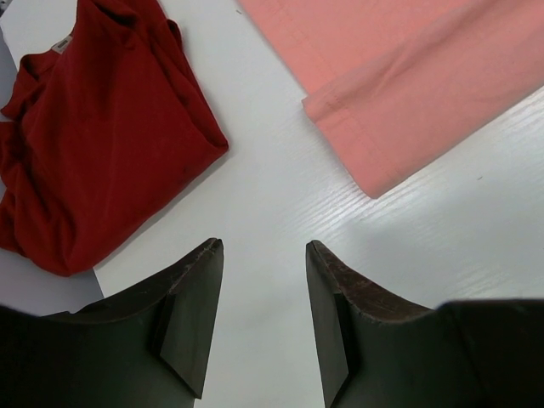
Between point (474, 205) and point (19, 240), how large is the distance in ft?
1.31

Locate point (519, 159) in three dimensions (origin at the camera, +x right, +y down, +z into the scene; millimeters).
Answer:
(148, -30, 199)

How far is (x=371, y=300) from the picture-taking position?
0.08 meters

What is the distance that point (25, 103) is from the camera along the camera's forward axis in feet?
1.24

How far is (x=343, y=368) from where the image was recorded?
0.222 ft

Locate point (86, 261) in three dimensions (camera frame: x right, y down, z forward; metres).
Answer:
(-0.190, 0.053, 0.333)

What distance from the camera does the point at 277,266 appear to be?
26.8 cm

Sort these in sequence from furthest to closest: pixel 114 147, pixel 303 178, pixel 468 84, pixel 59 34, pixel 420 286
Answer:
pixel 59 34 → pixel 114 147 → pixel 303 178 → pixel 420 286 → pixel 468 84

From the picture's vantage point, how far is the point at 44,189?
35.5 centimetres

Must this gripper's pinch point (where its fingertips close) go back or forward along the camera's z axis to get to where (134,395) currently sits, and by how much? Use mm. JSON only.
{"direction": "back", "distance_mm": 82}

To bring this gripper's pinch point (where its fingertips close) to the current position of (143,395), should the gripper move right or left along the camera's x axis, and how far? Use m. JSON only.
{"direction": "left", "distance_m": 0.023}

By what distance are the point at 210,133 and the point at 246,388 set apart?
21.7 centimetres

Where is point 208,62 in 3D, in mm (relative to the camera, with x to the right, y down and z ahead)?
(-58, -130, 293)

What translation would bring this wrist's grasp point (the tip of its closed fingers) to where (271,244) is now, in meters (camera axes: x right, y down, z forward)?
(0.004, 0.013, 0.121)

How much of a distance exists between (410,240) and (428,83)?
0.10 m

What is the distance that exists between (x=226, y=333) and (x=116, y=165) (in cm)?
17.6

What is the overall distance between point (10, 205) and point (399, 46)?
0.39 m

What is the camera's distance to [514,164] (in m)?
0.20

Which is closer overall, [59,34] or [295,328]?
[295,328]

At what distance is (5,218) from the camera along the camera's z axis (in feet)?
1.10

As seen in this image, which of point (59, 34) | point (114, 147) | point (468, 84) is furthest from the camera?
point (59, 34)

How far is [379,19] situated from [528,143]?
0.411 ft

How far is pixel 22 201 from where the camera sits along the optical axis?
336 mm

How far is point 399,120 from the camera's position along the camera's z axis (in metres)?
0.22

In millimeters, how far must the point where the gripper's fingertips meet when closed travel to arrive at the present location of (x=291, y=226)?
115

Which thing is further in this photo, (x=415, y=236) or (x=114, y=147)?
(x=114, y=147)

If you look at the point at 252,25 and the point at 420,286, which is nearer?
the point at 420,286
